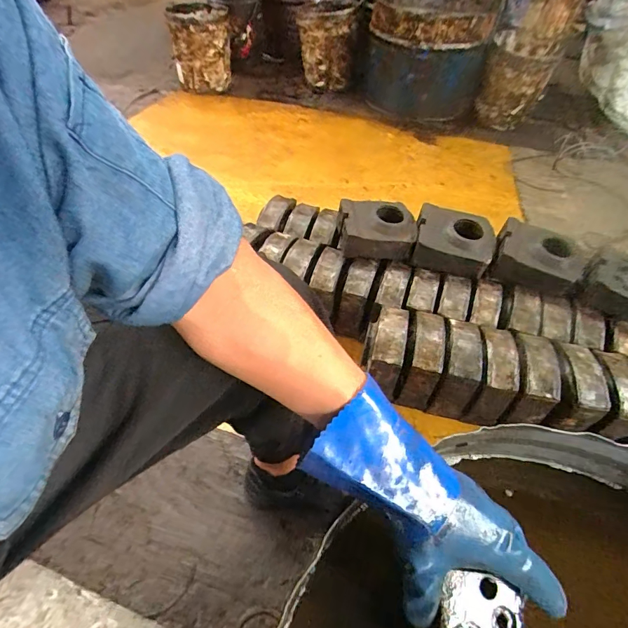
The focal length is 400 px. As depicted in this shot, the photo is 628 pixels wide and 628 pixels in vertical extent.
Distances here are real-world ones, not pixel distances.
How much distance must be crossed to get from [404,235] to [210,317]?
0.761 meters

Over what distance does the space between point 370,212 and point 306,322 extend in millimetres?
773

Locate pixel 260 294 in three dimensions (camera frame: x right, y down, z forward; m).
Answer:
(-0.042, -0.016, 0.314)

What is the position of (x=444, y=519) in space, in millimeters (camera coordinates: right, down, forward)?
(102, 161, 314)

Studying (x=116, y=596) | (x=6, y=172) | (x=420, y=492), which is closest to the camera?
(x=6, y=172)

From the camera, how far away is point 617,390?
2.588 ft

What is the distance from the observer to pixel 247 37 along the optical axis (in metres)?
2.428

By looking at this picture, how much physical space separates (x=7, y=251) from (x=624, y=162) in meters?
2.518

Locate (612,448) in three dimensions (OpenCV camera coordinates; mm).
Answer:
(340, 153, 457)

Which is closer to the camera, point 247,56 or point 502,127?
point 502,127

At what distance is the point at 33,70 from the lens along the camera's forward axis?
0.194 metres

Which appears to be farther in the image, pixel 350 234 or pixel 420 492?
pixel 350 234

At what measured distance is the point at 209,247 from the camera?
0.285 meters

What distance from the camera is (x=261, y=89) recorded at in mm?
2453

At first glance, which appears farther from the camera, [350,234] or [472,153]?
[472,153]

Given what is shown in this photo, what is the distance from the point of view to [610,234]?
1428mm

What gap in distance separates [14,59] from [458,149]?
1929mm

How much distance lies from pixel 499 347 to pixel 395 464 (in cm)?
62.1

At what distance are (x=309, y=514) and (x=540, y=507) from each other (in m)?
0.372

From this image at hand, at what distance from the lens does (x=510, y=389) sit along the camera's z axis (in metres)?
0.801

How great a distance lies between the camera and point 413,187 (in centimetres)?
164.5

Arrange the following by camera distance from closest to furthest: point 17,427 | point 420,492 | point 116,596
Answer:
point 17,427
point 420,492
point 116,596

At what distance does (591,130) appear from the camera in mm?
2025
